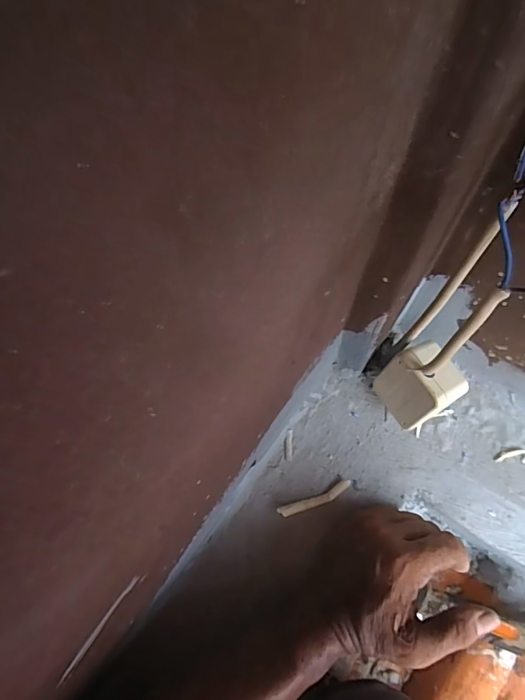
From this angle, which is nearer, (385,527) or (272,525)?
(385,527)

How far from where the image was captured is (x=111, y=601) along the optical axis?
0.236 m

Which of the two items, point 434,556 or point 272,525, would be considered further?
point 272,525

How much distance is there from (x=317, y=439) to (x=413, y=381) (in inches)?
4.61

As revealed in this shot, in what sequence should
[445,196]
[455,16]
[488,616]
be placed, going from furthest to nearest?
[488,616] → [445,196] → [455,16]

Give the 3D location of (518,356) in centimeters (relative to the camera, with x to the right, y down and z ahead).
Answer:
(21.7, 0.6, 36.8)

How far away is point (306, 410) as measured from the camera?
1.438ft

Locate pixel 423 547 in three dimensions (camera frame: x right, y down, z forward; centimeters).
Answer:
(12.7, 15.6, 34.2)

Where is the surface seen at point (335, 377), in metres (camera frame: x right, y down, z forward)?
(0.075, 0.028, 0.444)

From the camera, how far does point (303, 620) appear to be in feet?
1.159

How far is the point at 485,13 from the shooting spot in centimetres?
15.5

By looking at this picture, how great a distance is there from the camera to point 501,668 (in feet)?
1.353

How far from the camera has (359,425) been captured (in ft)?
1.435

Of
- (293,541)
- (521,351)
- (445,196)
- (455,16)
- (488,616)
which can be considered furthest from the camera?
(293,541)

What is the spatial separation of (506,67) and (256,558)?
1.306 feet

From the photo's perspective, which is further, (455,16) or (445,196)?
(445,196)

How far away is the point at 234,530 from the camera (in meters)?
0.415

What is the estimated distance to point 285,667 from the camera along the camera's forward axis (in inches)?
12.68

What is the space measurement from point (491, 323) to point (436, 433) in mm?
126

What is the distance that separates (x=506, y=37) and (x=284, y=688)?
39.6 centimetres

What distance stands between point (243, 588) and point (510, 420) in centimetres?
30.0

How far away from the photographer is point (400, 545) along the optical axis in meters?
0.345
